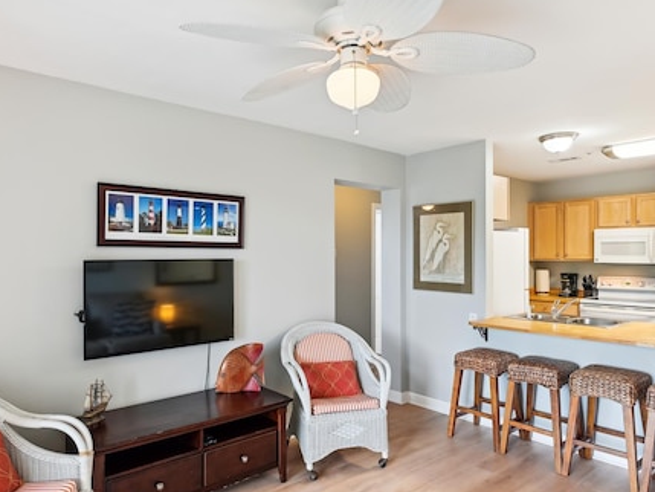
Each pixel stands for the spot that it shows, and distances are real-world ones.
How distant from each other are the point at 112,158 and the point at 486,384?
138 inches

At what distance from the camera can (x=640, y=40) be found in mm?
2250

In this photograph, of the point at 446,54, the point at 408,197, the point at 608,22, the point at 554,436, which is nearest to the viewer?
the point at 446,54

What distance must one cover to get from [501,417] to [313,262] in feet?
6.74

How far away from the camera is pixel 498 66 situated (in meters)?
1.77

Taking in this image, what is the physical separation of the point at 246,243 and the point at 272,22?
173 centimetres

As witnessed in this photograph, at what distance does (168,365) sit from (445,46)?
2.48m

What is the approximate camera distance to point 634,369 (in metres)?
3.28

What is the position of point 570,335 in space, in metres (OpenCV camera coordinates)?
(1.74, 0.65, 3.35)

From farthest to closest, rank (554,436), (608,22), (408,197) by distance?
(408,197) → (554,436) → (608,22)

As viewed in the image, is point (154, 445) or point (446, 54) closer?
point (446, 54)

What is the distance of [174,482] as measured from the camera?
8.15 feet

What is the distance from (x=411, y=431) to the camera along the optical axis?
388 centimetres

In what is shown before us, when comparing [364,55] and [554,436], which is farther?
[554,436]

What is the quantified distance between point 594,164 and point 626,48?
3.28m

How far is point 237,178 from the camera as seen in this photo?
3.40m

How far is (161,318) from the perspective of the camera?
9.39 feet

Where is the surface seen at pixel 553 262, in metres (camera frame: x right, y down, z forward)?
(3.09, 0.23, 6.43)

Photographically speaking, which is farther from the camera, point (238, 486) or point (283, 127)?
point (283, 127)

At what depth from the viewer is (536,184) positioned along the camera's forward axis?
6528mm

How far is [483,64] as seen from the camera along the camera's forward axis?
69.4 inches

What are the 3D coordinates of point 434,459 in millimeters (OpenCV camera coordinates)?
(780, 1565, 3366)

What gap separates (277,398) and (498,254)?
2.46 m
